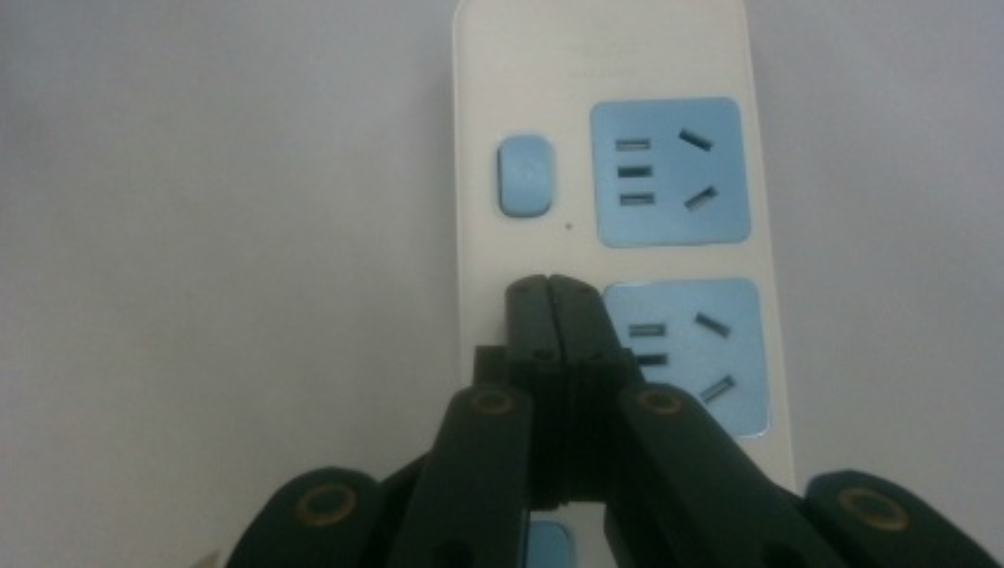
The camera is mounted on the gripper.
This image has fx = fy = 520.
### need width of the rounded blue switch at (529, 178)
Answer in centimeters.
Approx. 1.2 cm

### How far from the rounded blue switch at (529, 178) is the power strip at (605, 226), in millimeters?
Approx. 20 mm

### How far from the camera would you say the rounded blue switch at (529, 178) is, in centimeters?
Approx. 11.6 cm

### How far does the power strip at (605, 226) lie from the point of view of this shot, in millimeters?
Approx. 115 mm

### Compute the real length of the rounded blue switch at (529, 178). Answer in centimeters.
Approx. 1.9 cm

